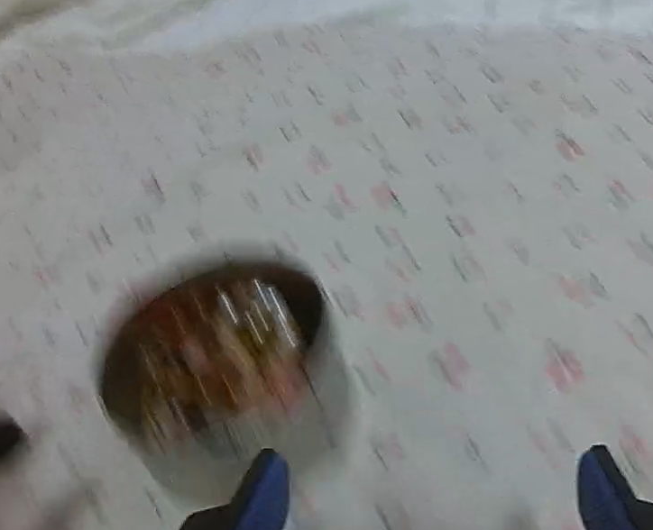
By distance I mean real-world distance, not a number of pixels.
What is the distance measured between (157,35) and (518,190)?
0.549 meters

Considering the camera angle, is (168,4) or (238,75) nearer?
(238,75)

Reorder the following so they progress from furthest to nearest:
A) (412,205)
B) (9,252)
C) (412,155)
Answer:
(9,252)
(412,155)
(412,205)

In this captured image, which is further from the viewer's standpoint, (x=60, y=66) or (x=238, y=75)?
(x=60, y=66)

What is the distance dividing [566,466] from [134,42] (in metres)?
0.688

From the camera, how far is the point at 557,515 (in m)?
0.158

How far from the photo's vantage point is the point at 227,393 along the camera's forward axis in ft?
0.697

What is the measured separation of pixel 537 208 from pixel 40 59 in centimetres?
57.8

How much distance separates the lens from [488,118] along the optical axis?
13.36 inches

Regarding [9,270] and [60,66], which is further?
[60,66]

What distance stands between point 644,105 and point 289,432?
299 mm

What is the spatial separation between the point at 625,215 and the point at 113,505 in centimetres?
27.9

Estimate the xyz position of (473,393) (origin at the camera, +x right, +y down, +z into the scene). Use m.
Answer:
(0.056, 0.049, 0.204)

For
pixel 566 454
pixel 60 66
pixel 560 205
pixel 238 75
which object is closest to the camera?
pixel 566 454

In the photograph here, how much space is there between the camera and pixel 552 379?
0.644 feet

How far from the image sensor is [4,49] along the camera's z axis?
560 mm

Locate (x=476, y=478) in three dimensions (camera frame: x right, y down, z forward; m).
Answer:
(0.051, 0.075, 0.179)

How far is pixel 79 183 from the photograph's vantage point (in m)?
0.399

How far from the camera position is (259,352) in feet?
0.729

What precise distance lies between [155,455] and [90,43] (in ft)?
2.042

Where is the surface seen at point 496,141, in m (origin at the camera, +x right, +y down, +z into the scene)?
(0.100, -0.076, 0.320)

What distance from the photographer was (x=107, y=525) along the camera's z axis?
0.680 ft

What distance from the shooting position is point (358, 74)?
41.5 centimetres
